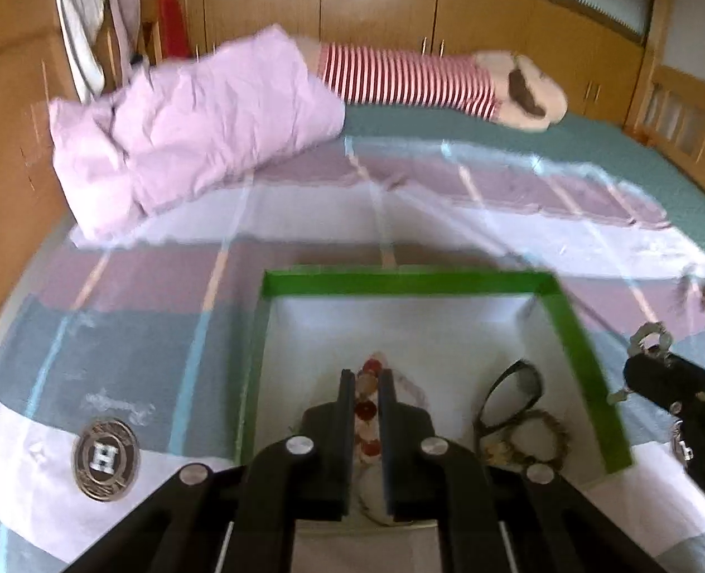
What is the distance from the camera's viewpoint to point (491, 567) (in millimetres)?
39

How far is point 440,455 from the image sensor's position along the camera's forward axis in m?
0.074

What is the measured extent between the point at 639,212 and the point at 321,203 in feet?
2.200

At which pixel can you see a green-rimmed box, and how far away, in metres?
(408, 282), 0.296 metres

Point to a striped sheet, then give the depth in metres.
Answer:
(476,228), 0.457 metres

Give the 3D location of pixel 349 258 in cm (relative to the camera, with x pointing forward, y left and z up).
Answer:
(40.4, 0.4, 3.3)

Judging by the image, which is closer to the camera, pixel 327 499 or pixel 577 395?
pixel 327 499

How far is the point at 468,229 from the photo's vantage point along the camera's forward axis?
1.489ft

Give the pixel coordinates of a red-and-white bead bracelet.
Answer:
(367, 412)

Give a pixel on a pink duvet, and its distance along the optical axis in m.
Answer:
(186, 127), 0.459 m

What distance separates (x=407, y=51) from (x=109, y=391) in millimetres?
1211

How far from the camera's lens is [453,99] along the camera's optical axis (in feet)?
2.810

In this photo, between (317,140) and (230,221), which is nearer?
(230,221)

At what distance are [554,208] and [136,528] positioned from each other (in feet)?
2.099

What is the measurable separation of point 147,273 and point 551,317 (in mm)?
464

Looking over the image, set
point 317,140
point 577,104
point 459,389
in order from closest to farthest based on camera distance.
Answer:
point 459,389 → point 317,140 → point 577,104

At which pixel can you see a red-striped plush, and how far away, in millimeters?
(408, 77), 828 millimeters

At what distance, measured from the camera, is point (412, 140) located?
0.657 m

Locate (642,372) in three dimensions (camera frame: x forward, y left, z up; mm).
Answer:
(116, -138, -41)

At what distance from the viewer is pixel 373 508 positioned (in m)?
0.215

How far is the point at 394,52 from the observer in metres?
0.851

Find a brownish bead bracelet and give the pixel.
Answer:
(540, 434)

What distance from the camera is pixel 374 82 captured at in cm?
82.6
